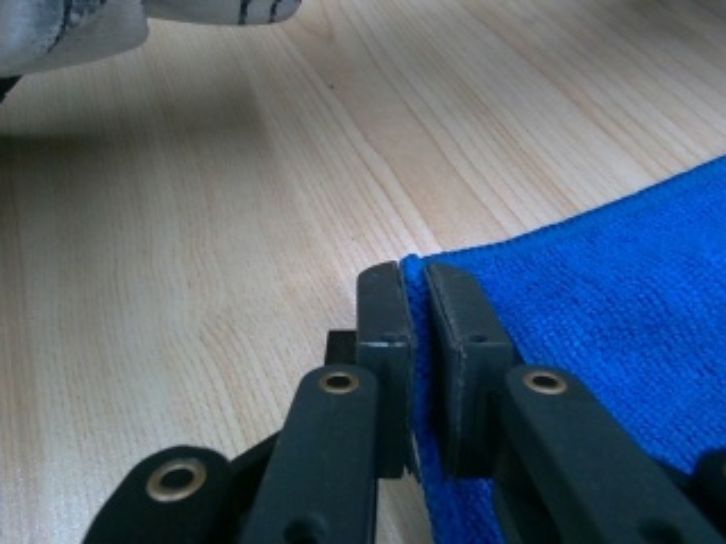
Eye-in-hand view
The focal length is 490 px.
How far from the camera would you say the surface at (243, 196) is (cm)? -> 15.1 centimetres or so.
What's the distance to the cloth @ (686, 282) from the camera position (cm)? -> 10.8 centimetres.
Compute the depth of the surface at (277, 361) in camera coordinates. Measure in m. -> Roughly 0.123 metres.
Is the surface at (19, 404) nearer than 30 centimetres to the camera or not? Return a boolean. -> true
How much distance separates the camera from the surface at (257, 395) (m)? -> Approximately 0.118 metres.
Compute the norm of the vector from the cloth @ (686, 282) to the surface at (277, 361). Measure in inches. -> roughly 3.8 inches
